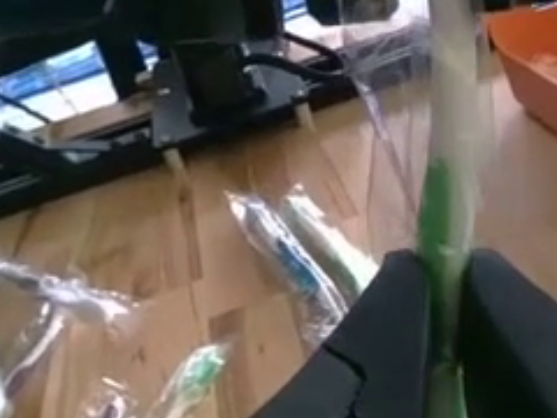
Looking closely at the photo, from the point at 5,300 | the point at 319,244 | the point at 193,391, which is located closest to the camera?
the point at 193,391

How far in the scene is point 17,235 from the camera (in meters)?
0.57

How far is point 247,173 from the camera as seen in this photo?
546mm

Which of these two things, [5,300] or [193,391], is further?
[5,300]

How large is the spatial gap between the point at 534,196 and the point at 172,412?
221 millimetres

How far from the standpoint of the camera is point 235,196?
51.1 cm

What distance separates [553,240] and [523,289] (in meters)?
0.31

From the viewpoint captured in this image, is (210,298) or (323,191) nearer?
(210,298)

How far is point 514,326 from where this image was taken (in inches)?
3.05

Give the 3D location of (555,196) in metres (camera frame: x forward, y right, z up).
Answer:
(0.404, 0.155, 0.007)

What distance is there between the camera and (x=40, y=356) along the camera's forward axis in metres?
0.42

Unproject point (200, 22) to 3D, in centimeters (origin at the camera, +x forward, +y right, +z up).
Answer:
(15.4, -1.5, 3.8)

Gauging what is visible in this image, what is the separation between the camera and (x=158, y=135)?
1.947 feet

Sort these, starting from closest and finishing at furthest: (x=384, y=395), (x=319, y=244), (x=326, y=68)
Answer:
(x=384, y=395)
(x=319, y=244)
(x=326, y=68)

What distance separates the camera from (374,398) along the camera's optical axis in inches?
2.55

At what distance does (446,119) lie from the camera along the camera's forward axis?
0.09 meters

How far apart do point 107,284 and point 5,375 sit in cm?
8.2

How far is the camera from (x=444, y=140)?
92 millimetres

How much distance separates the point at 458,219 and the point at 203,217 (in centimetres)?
42.6

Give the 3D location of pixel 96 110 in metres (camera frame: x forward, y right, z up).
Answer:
(0.743, -0.171, 0.096)

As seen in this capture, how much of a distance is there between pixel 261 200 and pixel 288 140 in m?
0.09

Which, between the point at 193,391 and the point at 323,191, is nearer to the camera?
the point at 193,391

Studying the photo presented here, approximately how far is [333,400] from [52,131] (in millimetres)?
716
